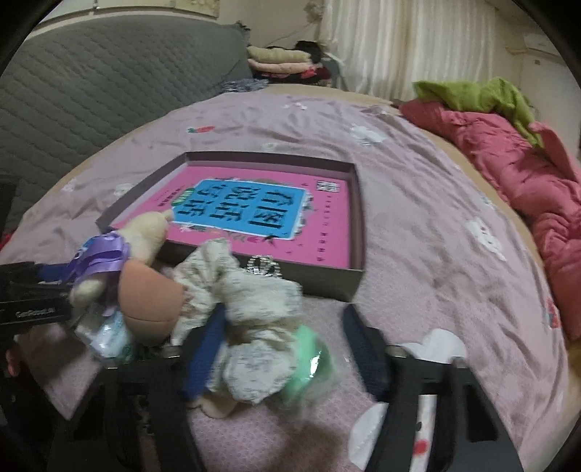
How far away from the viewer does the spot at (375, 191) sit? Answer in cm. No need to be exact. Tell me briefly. From the lens, the spot at (375, 191) is about 31 cm away.
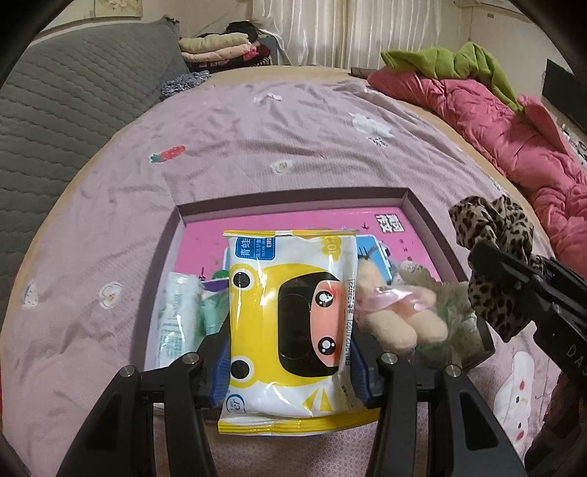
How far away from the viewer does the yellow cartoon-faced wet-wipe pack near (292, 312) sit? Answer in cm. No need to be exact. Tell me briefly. From the lens, the yellow cartoon-faced wet-wipe pack near (292, 312) is about 10 cm away.
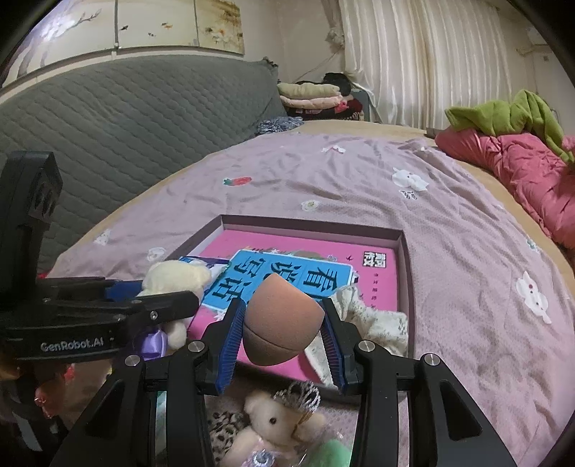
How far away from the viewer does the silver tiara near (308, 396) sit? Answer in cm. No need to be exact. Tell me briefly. From the lens, the silver tiara near (308, 396) is about 12 cm away.
